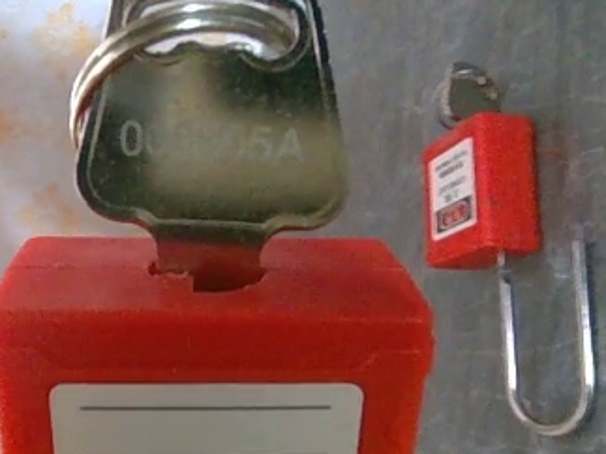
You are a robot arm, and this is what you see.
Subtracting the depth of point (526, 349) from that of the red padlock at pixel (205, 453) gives -7.4 inches.
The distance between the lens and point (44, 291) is 2.4 inches.
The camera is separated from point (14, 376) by 2.3 inches.
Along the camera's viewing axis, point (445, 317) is 11.7 inches out.
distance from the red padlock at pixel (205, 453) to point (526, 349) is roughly 8.1 inches
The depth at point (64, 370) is 2.3 inches.
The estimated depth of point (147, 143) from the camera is 2.4 inches.
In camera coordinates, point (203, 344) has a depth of 2.3 inches.
